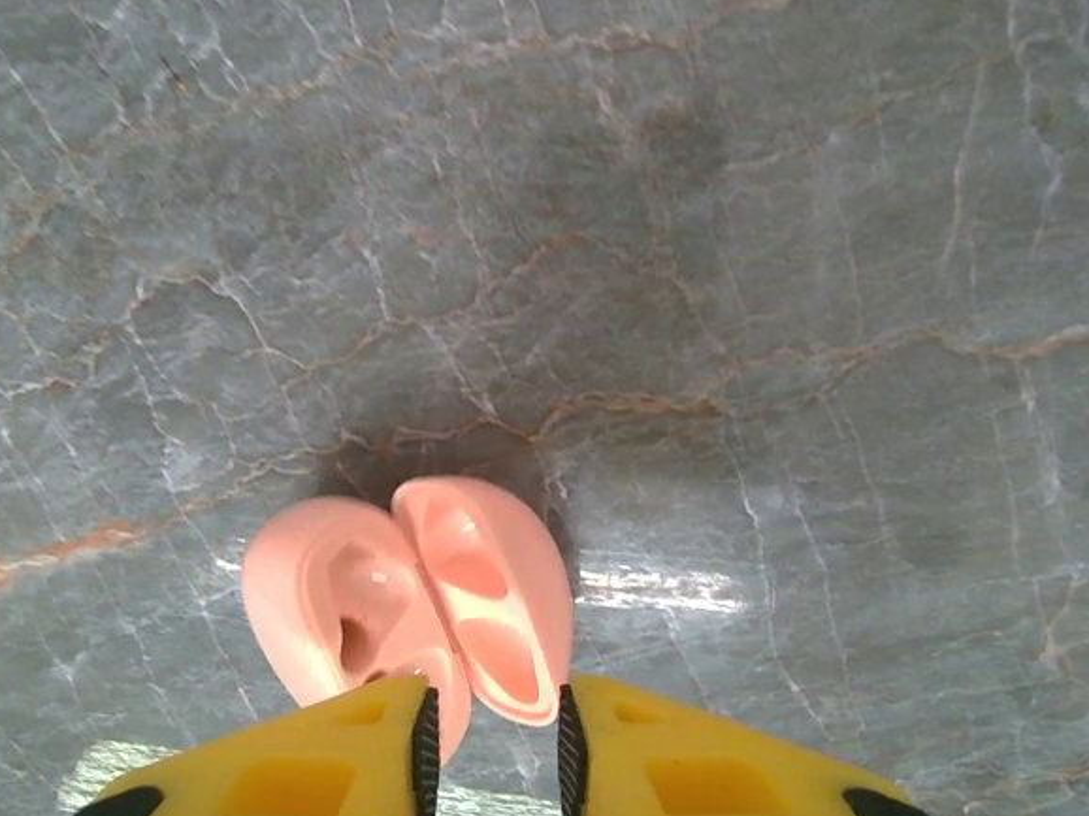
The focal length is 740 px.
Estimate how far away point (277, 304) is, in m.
0.125
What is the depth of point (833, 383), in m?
0.114
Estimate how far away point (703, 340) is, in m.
0.116
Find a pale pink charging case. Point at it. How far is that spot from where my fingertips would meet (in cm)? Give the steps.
Where the fingertips would meet: pixel (500, 708), depth ≈ 9.3 cm
Pale pink charging case: pixel (445, 587), depth ≈ 11.8 cm
Forward = object depth - fingertip depth = 11.8 - 9.3 = 2.5 cm
Right of the fingertips ≈ -0.9 cm
Down from the fingertips ≈ -1.0 cm
Straight-line distance = sqrt(forward^2 + right^2 + down^2) = sqrt(2.5^2 + (-0.9)^2 + (-1.0)^2) = 2.8 cm
